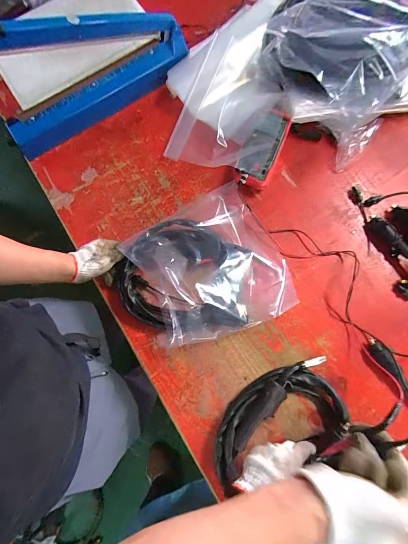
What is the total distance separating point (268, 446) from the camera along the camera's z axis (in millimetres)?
513

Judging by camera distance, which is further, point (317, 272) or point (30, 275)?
point (317, 272)

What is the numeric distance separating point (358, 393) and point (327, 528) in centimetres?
40.8

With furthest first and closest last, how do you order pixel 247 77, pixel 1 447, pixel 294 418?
pixel 247 77 → pixel 294 418 → pixel 1 447

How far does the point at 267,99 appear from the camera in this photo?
28.79 inches

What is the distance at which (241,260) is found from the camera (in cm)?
65.4

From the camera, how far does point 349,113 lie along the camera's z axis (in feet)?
2.072

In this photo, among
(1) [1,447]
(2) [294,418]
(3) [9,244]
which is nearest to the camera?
(1) [1,447]

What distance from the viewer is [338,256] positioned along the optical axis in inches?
27.14

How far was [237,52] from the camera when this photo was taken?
2.394 ft

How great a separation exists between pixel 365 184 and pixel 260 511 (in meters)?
0.721

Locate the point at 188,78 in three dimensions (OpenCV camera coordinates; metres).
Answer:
(-0.041, -0.499, 0.744)

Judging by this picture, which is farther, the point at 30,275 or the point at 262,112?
the point at 262,112

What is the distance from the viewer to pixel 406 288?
656 mm

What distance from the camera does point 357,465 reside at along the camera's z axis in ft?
1.113

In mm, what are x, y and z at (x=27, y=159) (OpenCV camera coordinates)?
(-468, -299, 769)

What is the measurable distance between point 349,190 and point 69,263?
67.7cm

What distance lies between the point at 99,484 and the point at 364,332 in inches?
24.63

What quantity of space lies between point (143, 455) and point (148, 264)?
993 mm

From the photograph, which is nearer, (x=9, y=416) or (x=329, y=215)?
(x=9, y=416)

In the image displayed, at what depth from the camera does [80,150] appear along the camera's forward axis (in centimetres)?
79.0

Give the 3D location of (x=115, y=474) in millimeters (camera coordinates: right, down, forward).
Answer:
(-369, 844, 1207)

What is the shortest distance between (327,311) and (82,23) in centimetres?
80.9
